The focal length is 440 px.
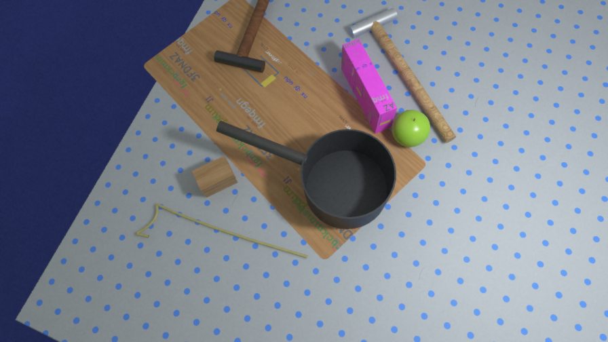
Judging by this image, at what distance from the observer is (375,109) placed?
843mm

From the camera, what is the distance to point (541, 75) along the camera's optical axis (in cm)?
93.9

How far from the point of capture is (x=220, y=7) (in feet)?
3.42

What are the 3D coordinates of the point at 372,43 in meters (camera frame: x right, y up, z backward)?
(0.153, 0.286, -0.988)

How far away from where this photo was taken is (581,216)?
0.83 metres

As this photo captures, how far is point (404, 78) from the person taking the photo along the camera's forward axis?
93.3 centimetres

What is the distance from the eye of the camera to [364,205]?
33.79 inches

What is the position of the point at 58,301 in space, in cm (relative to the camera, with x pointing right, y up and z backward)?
(-46.1, -24.5, -82.9)

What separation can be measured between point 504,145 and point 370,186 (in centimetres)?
28.5

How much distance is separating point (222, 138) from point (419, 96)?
419 millimetres

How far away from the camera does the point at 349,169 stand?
0.89 m

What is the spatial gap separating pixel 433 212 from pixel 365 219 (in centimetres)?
15.3

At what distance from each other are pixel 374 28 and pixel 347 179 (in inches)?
13.83

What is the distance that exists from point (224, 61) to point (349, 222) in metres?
0.46

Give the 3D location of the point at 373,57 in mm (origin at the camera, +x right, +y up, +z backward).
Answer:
(154, 251, -975)

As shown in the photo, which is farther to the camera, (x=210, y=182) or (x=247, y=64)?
(x=247, y=64)

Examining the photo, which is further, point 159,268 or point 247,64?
point 247,64

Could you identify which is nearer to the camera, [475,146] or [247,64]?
[475,146]

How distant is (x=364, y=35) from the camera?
99.6cm

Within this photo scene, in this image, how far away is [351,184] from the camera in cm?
87.4

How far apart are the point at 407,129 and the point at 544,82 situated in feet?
1.12
